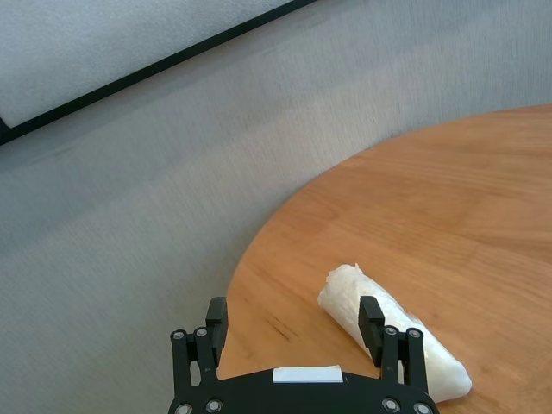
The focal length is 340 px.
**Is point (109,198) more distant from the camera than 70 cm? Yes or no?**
No

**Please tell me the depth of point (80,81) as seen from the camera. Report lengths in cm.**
38.1 cm

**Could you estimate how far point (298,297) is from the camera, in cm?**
35.5 cm

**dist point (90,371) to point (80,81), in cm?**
45.5 cm

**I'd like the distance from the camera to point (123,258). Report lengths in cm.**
50.2 cm

